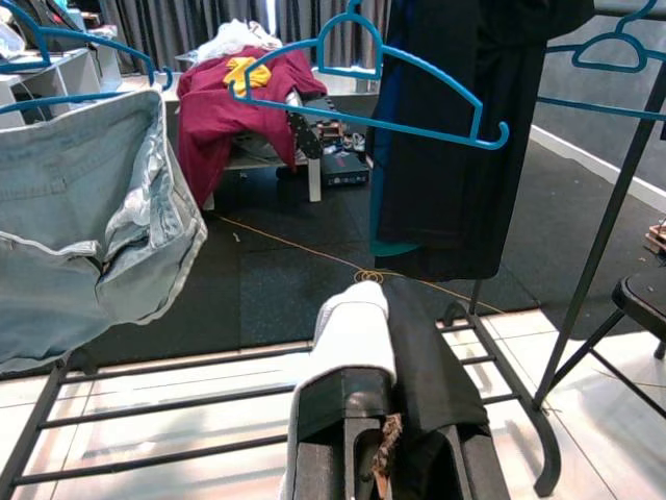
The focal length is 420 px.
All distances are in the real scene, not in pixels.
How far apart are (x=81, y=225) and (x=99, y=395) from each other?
2.283 ft

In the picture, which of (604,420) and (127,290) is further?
(604,420)

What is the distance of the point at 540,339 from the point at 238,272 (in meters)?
0.918

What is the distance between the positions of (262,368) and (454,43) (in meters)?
0.877

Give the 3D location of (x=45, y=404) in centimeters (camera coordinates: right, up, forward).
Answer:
(-55.7, -30.6, 82.2)

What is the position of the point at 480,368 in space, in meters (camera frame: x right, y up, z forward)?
(0.377, -0.312, 1.086)

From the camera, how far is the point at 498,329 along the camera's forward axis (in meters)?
1.201

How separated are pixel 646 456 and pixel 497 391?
0.305m

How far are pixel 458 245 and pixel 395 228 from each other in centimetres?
8.9

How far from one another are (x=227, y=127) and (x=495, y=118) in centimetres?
106.7

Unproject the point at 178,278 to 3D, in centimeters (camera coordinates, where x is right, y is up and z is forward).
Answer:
(-20.7, -4.3, 56.9)

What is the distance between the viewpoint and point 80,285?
444 millimetres

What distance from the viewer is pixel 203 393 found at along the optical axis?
100.5cm

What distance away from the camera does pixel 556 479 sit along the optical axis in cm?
79.5

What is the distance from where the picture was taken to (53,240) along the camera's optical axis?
0.449 meters

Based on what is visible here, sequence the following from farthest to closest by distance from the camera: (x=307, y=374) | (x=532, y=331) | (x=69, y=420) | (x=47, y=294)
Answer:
(x=532, y=331) > (x=69, y=420) > (x=47, y=294) > (x=307, y=374)

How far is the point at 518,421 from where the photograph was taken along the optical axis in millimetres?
956

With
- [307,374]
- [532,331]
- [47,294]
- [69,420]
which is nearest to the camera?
[307,374]

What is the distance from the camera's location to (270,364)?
108.0cm

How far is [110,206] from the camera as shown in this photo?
49.1 centimetres

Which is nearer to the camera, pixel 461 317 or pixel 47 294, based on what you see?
pixel 47 294

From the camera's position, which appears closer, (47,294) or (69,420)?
(47,294)

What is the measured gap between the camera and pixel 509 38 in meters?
0.411
